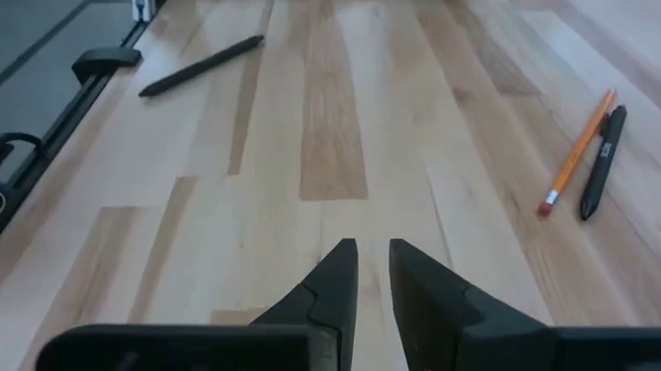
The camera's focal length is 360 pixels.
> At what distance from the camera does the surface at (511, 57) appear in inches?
About 14.5 inches.
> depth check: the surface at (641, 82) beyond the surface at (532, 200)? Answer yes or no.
yes
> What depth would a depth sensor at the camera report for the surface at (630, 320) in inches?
It's about 7.1 inches away.
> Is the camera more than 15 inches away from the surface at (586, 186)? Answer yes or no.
no
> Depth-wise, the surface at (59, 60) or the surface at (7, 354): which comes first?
The surface at (7, 354), I think.
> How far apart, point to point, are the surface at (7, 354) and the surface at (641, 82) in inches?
Approximately 20.1 inches.
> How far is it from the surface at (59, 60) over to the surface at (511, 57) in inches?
That's roughly 18.4 inches.
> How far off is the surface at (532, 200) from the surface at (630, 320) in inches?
Roughly 3.3 inches.
